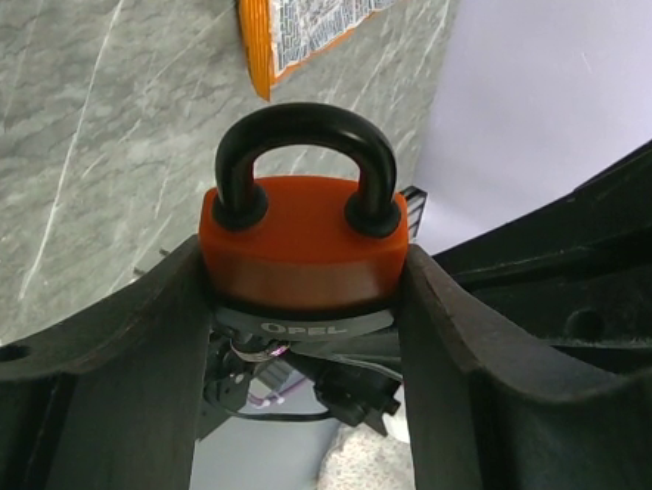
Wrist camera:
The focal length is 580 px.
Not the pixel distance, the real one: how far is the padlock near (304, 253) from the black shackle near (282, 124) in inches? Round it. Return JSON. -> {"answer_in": 1}
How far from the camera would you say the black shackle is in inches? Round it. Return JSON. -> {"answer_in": 4}
